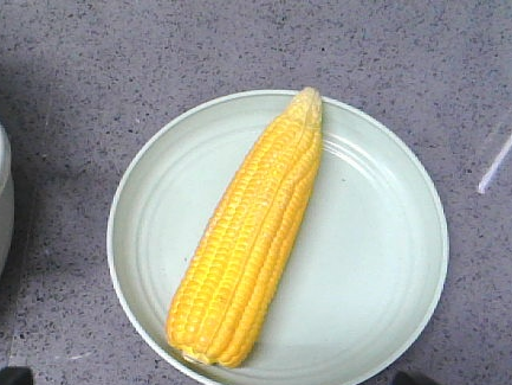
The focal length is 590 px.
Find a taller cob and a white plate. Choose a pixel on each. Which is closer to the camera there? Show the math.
Taller cob: at (228, 287), depth ≈ 30.5 cm
White plate: at (360, 289), depth ≈ 35.0 cm
Comparison: 30.5 < 35.0
Answer: taller cob
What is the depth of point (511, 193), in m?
0.38
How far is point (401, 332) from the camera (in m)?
0.33
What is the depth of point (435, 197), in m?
0.35
